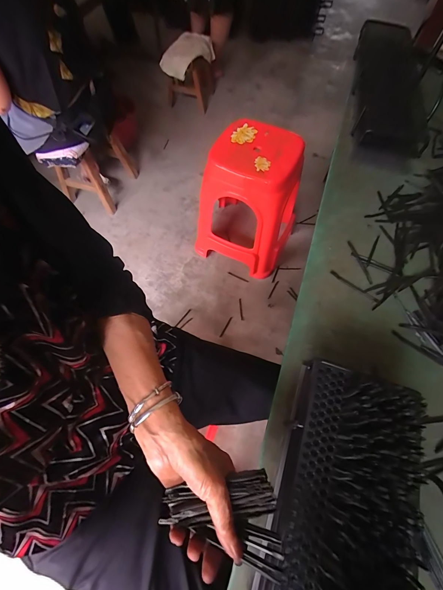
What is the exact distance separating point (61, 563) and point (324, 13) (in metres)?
3.009

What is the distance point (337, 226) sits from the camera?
23.33 inches

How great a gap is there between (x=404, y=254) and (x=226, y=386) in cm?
45.9

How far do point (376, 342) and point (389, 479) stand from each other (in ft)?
0.784

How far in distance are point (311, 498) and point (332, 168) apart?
0.678 meters

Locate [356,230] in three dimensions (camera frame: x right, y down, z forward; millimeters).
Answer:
(299, -143, 591)

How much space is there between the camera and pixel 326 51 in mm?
1840

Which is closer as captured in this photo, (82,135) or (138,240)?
(82,135)

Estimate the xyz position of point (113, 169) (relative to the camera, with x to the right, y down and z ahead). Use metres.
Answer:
(-0.622, -0.725, 1.542)

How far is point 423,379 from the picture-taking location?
439 mm

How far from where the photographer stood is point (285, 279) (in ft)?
4.018

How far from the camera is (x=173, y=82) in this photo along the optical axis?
181.3cm

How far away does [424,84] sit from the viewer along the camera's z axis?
88.2 cm

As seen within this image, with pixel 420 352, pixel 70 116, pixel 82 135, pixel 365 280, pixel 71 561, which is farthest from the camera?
pixel 82 135

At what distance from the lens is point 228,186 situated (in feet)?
2.993

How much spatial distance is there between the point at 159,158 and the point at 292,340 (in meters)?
1.555

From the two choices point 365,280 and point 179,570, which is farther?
point 365,280

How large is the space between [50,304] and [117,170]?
1.557 metres

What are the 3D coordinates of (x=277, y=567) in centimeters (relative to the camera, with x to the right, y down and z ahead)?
(5.1, 24.7, 23.5)

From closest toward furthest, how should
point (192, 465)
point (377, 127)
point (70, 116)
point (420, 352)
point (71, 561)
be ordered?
point (192, 465), point (71, 561), point (420, 352), point (377, 127), point (70, 116)

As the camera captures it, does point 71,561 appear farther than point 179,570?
No

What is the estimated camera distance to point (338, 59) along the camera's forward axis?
5.629 ft

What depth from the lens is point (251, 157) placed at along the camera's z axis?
0.908 metres
